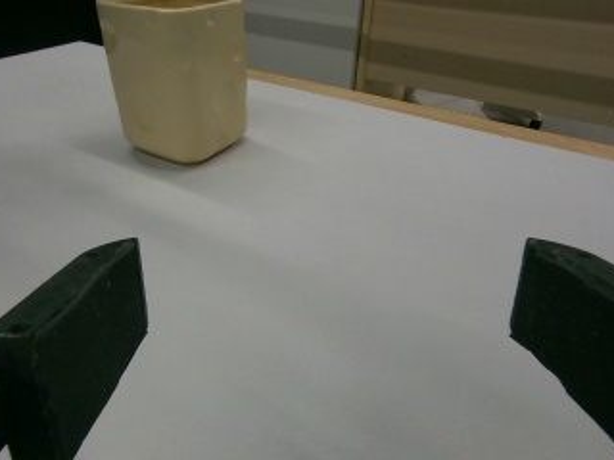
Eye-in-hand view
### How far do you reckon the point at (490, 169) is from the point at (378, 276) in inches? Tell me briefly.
The distance separating the point at (490, 169) and the point at (378, 276) is roughly 6.6 inches.

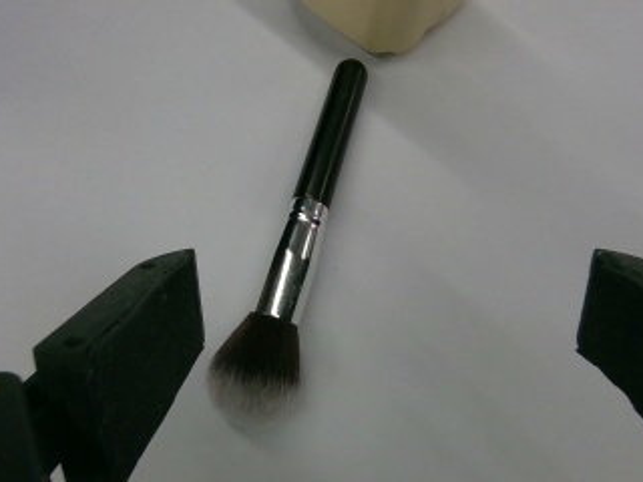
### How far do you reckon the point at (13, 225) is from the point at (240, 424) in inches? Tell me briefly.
The distance separating the point at (13, 225) and the point at (240, 424) is roughly 5.1 inches.

